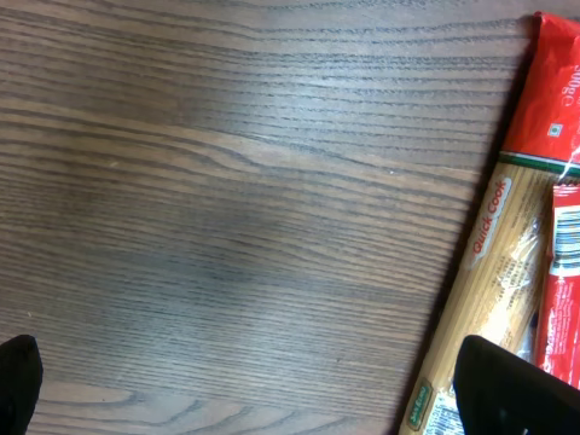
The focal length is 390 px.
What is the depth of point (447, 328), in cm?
22.0
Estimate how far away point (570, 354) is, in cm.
19.1
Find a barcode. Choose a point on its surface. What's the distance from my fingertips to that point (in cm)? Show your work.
Where the fingertips would meet: pixel (238, 357), depth ≈ 9.5 cm
Barcode: pixel (572, 243), depth ≈ 17.6 cm
Forward = object depth - fingertip depth = 17.6 - 9.5 = 8.1 cm
Right of the fingertips ≈ 15.0 cm
Down from the fingertips ≈ -2.2 cm
Distance = √(forward² + right² + down²) = √(8.1² + 15.0² + (-2.2)²) = 17.2 cm
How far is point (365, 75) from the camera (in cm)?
19.6
